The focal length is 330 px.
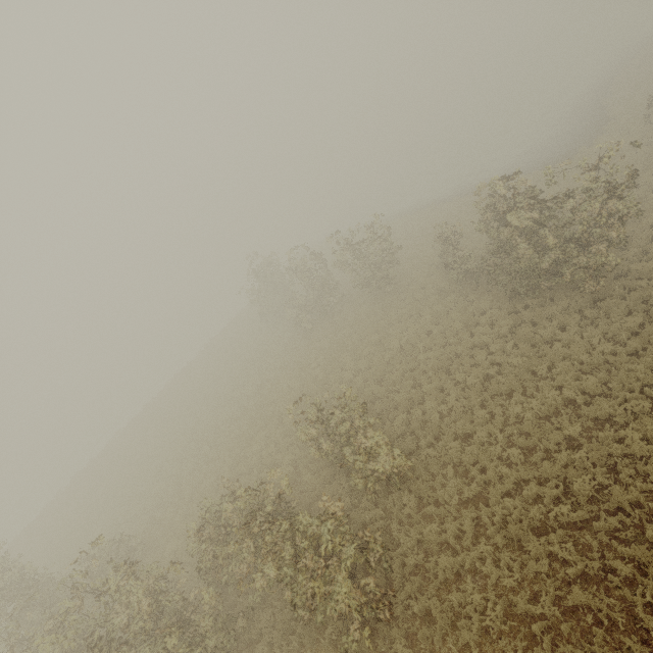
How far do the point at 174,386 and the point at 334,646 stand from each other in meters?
30.0

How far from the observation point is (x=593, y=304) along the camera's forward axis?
45.4 ft

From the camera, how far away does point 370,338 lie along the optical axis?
66.6ft

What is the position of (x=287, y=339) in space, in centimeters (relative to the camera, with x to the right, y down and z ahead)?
(-336, 109, 2789)

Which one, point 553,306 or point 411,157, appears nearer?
point 553,306

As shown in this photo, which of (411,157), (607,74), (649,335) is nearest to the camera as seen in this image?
(649,335)

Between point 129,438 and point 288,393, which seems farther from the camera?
point 129,438

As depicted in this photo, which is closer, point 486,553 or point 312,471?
point 486,553

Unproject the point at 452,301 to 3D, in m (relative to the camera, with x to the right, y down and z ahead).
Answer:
(7.40, -1.47, 19.17)

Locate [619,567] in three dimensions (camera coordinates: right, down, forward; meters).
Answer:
(6.94, 5.71, 7.73)

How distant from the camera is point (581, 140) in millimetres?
25938

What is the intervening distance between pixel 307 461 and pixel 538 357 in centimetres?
1133

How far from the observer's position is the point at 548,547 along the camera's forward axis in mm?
8672

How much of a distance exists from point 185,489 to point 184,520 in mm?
1699

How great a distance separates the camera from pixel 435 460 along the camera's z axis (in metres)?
12.6

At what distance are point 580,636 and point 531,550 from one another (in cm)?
178

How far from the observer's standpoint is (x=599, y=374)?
445 inches

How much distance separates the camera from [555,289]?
15336 millimetres

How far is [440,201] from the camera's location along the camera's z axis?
33125mm

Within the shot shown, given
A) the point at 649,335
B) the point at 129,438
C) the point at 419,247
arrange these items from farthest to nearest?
1. the point at 129,438
2. the point at 419,247
3. the point at 649,335
